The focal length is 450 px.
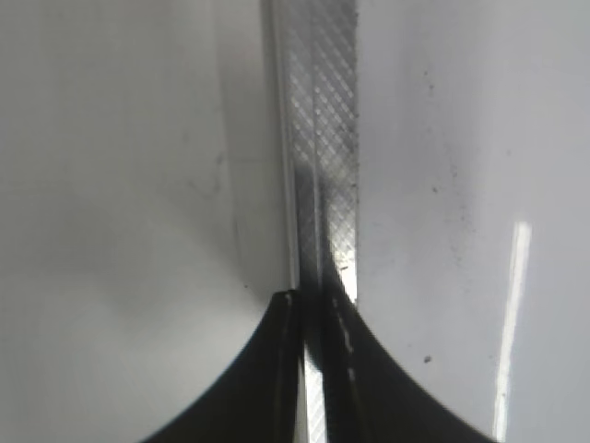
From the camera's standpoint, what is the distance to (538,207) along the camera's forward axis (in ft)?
0.40

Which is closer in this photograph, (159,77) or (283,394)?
(283,394)

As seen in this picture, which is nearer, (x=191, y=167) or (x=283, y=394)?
(x=283, y=394)

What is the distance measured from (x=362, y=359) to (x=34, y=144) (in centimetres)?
8.1

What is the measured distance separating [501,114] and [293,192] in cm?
5.4

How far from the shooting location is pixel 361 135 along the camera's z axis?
0.10m

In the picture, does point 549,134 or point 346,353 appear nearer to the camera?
point 346,353

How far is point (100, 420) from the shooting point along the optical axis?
4.86 inches

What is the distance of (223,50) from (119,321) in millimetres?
72

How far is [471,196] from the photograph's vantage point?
0.12 meters

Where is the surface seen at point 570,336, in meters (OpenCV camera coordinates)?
(0.084, 0.040, 0.141)

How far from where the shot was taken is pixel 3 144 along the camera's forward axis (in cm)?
9.7

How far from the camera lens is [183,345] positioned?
0.12m

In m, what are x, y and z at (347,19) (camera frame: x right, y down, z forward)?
(0.011, -0.039, 0.095)

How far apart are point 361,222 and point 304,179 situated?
20mm

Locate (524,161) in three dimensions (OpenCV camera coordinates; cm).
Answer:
(5.9, -1.1, 11.7)

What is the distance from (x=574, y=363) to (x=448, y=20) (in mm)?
115

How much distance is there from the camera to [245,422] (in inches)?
2.59

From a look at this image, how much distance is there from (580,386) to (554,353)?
0.02 meters

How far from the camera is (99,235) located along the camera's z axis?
107 mm

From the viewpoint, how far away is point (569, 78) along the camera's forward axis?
4.49 inches
